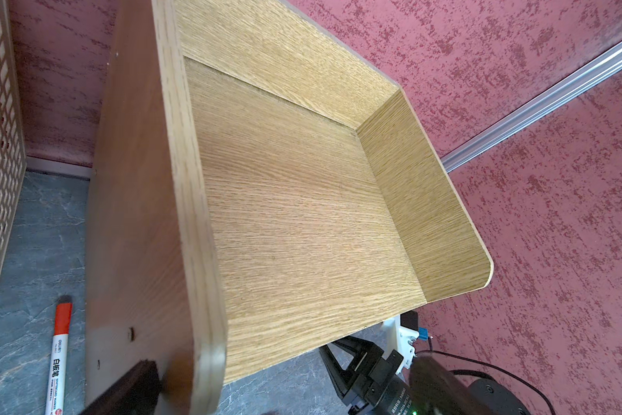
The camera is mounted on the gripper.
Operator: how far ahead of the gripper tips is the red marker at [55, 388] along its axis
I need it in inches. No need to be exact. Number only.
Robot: 5
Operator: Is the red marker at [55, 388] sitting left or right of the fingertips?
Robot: left
